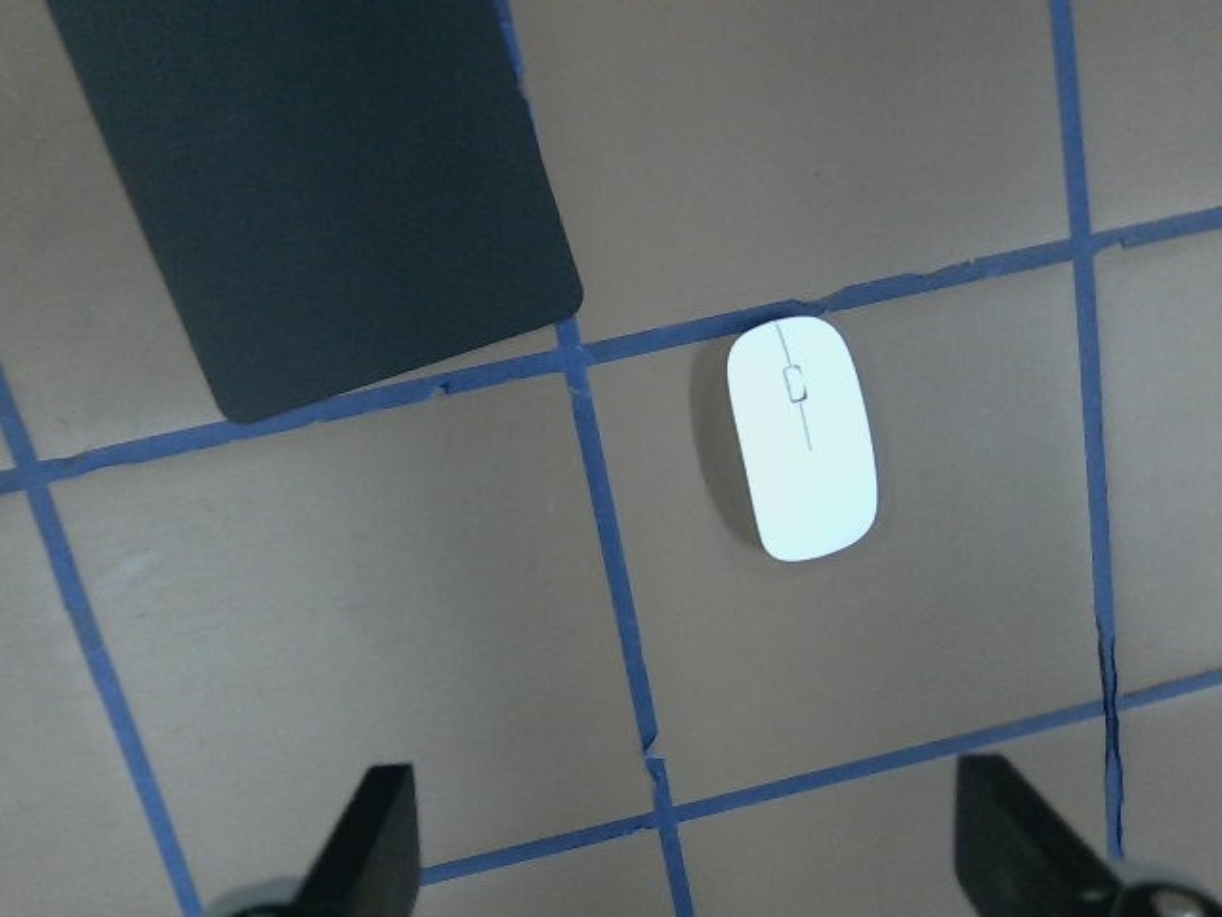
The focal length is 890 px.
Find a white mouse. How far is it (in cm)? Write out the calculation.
Pixel: (795, 390)
Edges: (780, 322), (828, 552)
Size in pixels = sqrt((828 - 780)**2 + (552 - 322)**2) = 235 px
Actual size ~ 11.0 cm
Distance from the camera = focal length * actual size / size in pixels = 890 * 11.0 / 235 = 41.7 cm
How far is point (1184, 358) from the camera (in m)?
0.429
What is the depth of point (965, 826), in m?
0.141
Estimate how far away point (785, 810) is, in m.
0.465
